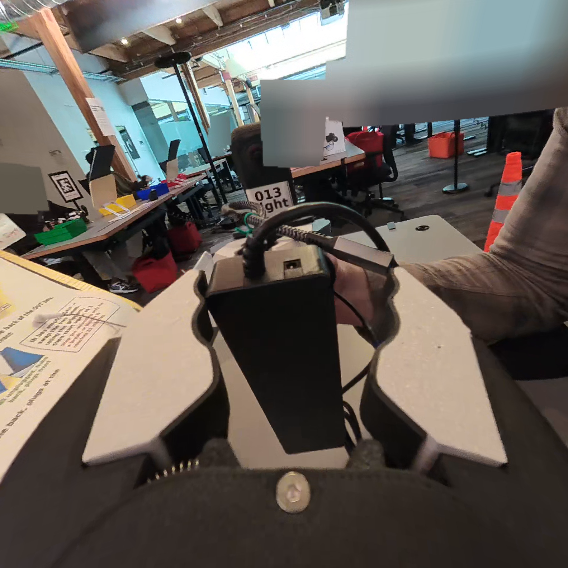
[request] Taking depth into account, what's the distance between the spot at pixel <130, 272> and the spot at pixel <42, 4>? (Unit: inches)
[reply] roughly 113in
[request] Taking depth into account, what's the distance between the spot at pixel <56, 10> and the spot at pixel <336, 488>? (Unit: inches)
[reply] roughly 237in
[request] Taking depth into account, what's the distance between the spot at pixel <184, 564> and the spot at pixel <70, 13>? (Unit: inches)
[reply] roughly 215in
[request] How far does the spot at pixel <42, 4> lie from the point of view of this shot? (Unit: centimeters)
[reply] roughly 315cm
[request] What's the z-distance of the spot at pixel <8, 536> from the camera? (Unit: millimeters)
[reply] roughly 48mm
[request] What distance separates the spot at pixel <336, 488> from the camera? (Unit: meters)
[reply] roughly 0.05m
